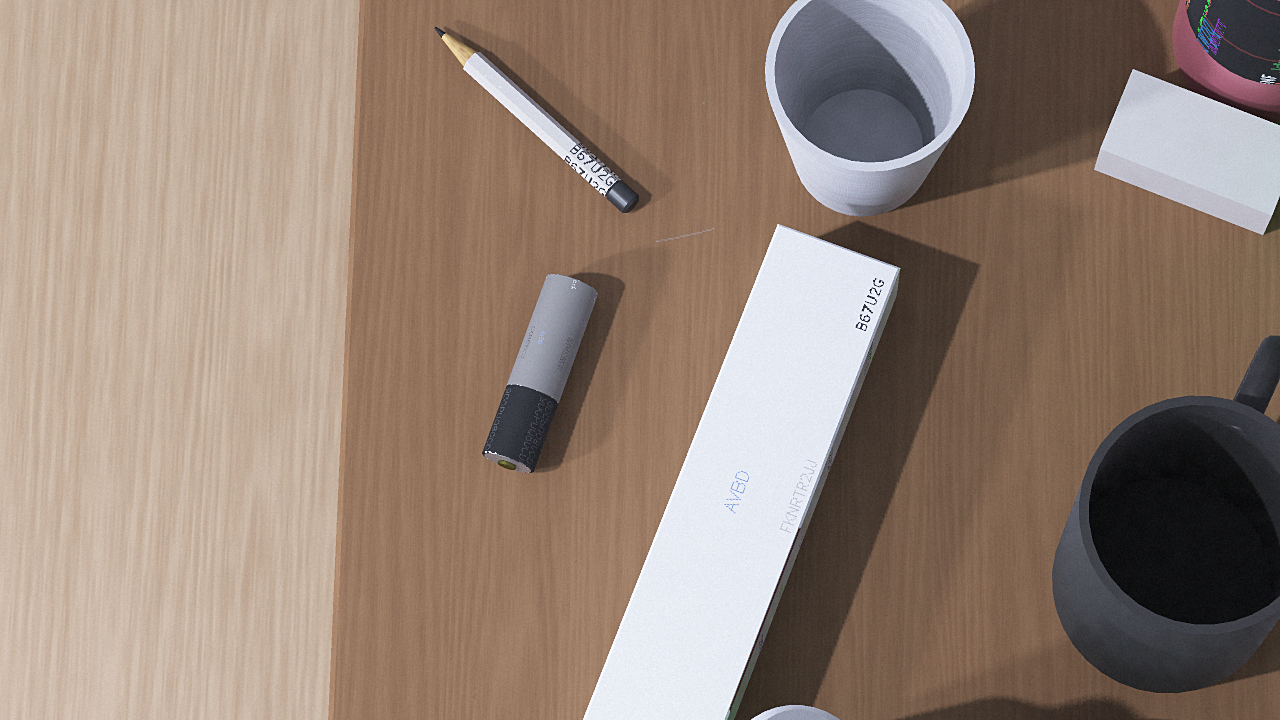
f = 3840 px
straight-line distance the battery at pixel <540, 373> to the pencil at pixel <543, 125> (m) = 0.1
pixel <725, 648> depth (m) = 1.2
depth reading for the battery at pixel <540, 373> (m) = 1.3
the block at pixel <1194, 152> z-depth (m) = 1.3
